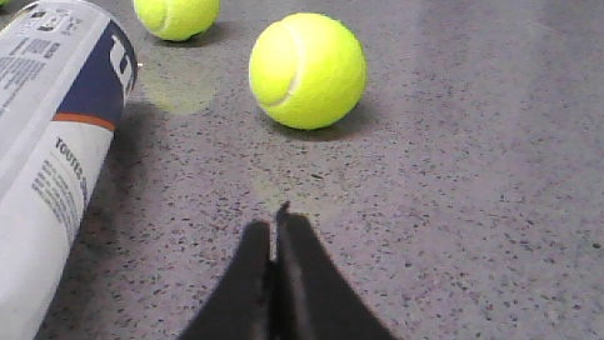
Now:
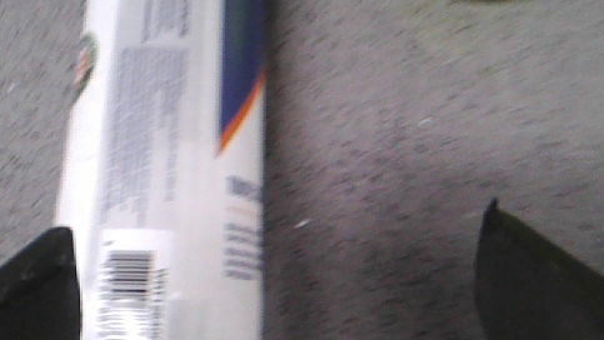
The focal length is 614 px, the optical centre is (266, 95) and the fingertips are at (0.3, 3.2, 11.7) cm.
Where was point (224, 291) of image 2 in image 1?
[25, 195]
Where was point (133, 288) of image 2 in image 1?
out of view
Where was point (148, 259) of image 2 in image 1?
out of view
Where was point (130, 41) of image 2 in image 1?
out of view
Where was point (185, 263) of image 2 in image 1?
out of view
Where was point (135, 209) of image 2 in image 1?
out of view
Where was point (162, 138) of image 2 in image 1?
[3, 93]
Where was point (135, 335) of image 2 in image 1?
out of view
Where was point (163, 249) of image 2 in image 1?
out of view
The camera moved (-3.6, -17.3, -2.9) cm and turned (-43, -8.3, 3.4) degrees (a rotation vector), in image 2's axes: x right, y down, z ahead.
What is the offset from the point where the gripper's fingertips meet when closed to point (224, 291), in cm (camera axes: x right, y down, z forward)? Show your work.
In image 1: (25, 195)
Lens distortion: small
Without the rotation = (25, 195) rotated by (43, 8.3, -3.4) degrees = (86, -293)
Parallax in y = -293 - 291 = -584 px
Pixels from centre = -293 - 95 = -388 px
Depth = (focal length · move down - pixels from centre · move ahead) / parallax = (614 · (-17.3) - (-388) · (-2.9)) / (-584) = (-10622.2 - 1125.2) / (-584) = -11747.4 / (-584) = 20.1 cm
Right of the camera = (x - centre x) · depth / focal length = (224 - 266) · 20.1 / 614 = -1.4 cm
Down from the camera = (y - centre y) · depth / focal length = (291 - 95) · 20.1 / 614 = 6.4 cm
From the fingertips = (right, down, depth) - fingertips = (-1.4, 6.4, 20.1) - (0.3, 3.2, 11.7) = (-1.7, 3.2, 8.4) cm
Between the fingers? no
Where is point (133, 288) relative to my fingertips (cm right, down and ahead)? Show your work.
In image 1: out of view, so can't triangulate
Depth by eye ≈ 19.1 cm
Right of the camera = (x - centre x) · depth / focal length = (133 - 266) · 19.1 / 614 = -4.1 cm
Down from the camera = (y - centre y) · depth / focal length = (288 - 95) · 19.1 / 614 = 6.0 cm
From the fingertips = (right, down, depth) - fingertips = (-4.1, 6.0, 19.1) - (0.3, 3.2, 11.7) = (-4.4, 2.8, 7.4) cm
Between the fingers? no
